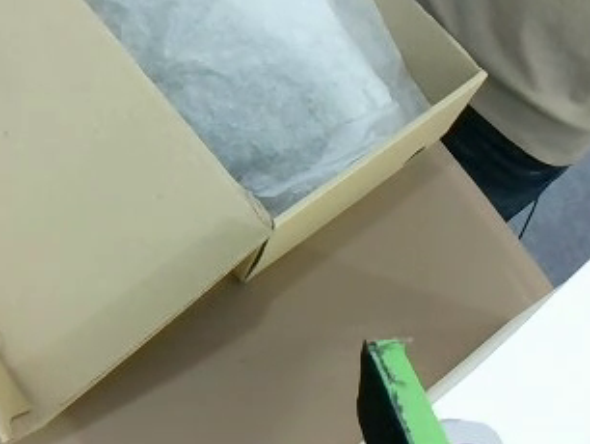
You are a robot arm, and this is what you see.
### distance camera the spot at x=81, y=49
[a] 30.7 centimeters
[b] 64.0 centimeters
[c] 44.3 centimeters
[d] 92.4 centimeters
[c] 44.3 centimeters

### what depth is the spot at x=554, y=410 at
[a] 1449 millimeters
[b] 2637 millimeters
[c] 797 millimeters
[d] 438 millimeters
[d] 438 millimeters

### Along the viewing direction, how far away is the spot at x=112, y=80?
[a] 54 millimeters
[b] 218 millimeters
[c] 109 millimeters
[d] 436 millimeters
[d] 436 millimeters

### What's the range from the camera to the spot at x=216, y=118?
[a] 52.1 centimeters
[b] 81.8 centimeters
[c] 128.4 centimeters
[a] 52.1 centimeters

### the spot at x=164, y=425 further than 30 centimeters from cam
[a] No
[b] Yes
[b] Yes

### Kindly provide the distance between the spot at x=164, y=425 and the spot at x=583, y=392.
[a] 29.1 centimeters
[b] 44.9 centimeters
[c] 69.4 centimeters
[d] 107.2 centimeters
[a] 29.1 centimeters

